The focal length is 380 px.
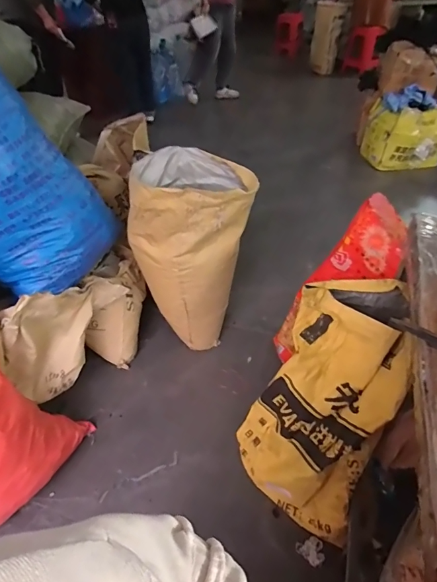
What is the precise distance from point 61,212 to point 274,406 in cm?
79.8

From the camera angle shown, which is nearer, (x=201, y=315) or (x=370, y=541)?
(x=370, y=541)

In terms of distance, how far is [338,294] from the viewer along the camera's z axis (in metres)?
0.899

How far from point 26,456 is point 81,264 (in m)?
0.535

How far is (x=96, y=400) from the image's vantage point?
4.529 ft

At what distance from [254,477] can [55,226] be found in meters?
0.897

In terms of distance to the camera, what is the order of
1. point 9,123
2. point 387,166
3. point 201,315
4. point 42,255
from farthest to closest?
1. point 387,166
2. point 201,315
3. point 42,255
4. point 9,123

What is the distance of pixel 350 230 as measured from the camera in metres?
1.052

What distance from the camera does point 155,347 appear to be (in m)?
1.428

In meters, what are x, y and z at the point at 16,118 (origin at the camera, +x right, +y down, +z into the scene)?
(-0.510, -0.436, 0.943)

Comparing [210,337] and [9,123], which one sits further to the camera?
[210,337]

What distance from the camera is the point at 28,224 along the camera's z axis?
1.011 meters

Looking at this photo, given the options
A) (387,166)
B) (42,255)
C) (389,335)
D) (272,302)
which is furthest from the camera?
(387,166)

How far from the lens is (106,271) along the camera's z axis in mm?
1338

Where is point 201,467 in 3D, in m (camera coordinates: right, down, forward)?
(-0.049, 0.494, 1.067)

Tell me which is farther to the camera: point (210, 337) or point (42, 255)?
point (210, 337)

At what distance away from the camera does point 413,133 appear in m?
2.334

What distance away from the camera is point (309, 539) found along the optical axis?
96.8 cm

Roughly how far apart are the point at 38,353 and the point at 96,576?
3.440 ft

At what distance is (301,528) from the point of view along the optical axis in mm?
1001

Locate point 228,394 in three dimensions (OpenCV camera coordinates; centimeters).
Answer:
(3.4, 36.3, 133.3)

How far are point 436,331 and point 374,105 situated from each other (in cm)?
241.5

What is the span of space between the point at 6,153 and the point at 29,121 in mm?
121
